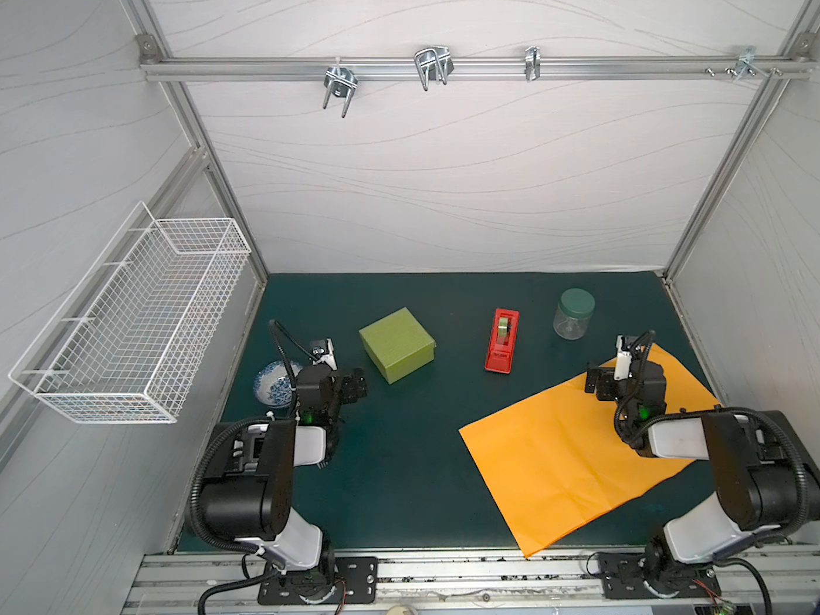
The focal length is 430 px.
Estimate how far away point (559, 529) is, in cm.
80.0
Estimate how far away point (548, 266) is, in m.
1.263
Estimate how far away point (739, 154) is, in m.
0.971
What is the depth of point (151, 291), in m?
0.765
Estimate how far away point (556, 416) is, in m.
0.970
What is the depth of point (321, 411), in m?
0.744
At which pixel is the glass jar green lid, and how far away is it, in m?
(573, 309), 1.035 m
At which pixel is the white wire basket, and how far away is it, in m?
(125, 343), 0.696 m
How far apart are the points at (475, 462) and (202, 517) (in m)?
0.547
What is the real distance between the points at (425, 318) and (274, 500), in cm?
63.0
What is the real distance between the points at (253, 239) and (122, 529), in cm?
71.9
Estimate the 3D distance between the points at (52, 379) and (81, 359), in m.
0.050
